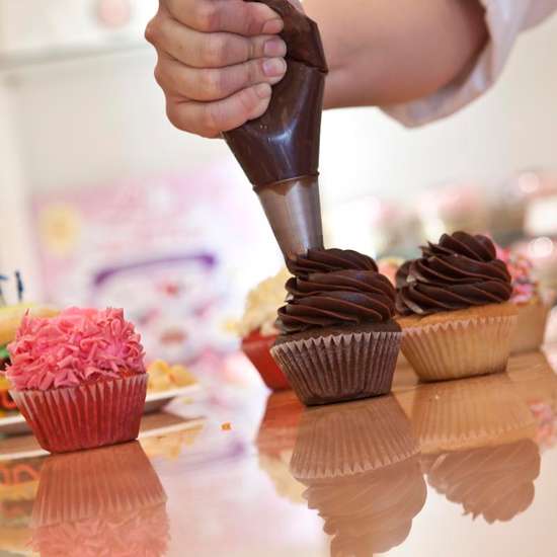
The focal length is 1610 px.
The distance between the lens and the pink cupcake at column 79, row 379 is 33.8 inches.
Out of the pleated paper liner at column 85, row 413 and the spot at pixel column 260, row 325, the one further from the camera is the spot at pixel column 260, row 325.
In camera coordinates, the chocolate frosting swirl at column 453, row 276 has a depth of 35.1 inches.
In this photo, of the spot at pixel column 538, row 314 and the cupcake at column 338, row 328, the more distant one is the spot at pixel column 538, row 314.
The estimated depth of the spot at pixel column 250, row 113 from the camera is 32.4 inches.
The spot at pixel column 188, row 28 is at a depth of 32.9 inches.
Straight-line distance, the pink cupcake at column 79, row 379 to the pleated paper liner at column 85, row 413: 0.8 inches.
